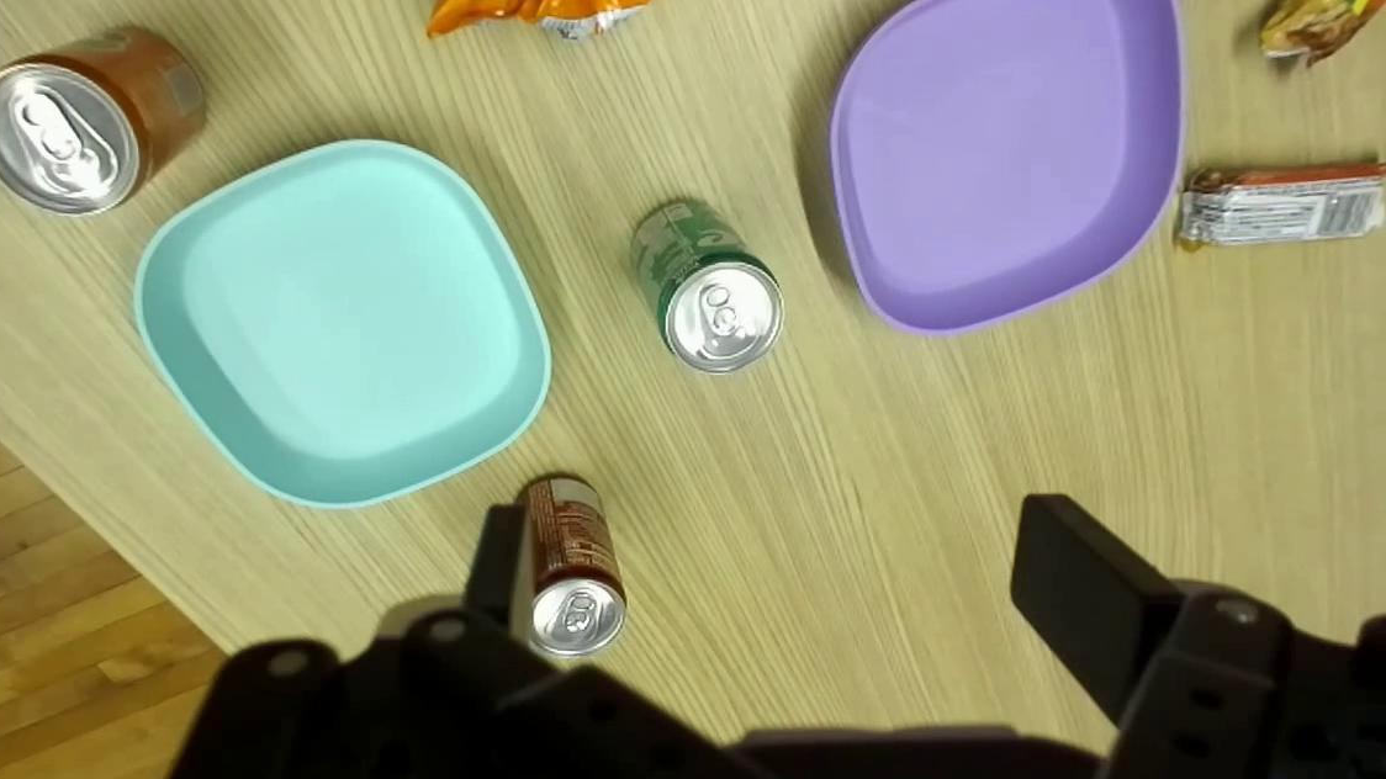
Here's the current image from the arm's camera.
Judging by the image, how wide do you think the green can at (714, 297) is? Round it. Approximately 2 in
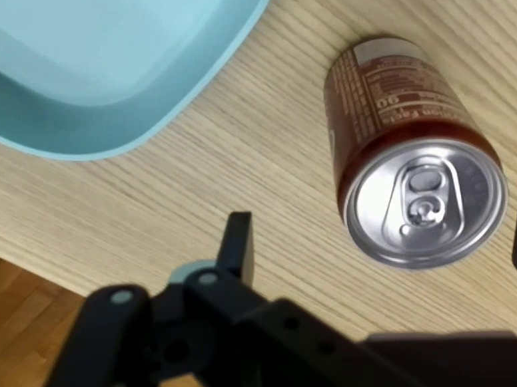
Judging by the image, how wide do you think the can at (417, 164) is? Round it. Approximately 2 in
